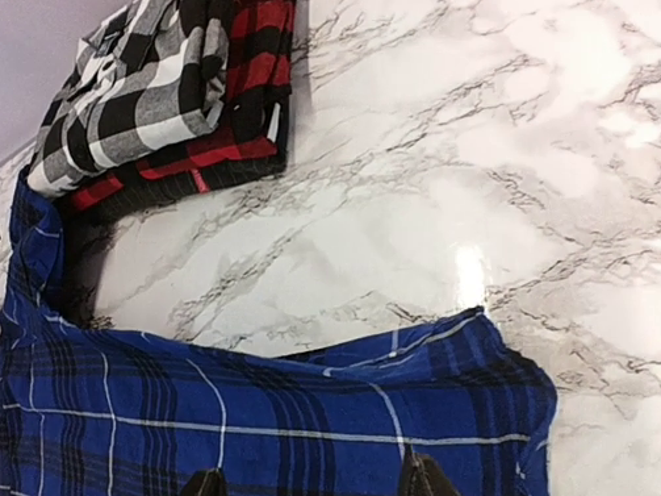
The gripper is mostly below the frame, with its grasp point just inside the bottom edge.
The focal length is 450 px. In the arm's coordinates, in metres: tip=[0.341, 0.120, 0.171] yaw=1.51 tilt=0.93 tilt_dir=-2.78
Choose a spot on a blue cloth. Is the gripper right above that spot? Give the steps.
Blue cloth: pixel (92, 426)
Spot straight below the gripper: (440, 446)
Gap right in the picture ≈ -0.298 m
Gap up in the picture ≈ 0.006 m
Picture right, in the arm's axes = (cos(yaw), sin(yaw)) = (cos(1.51), sin(1.51)) = (0.061, 0.998)
Picture up, in the arm's axes = (-sin(yaw), cos(yaw)) = (-0.998, 0.061)
Move = gap right · picture right + gap up · picture up = -0.298 · (0.061, 0.998) + 0.006 · (-0.998, 0.061) = (-0.024, -0.297) m
Target = tip + move = (0.341, 0.120) + (-0.024, -0.297) = (0.317, -0.177) m
Distance to move = √((-0.024)² + (-0.297)²) = 0.298 m
Lined up (within 0.02 m)? 0.298 ≥ 0.02, so no
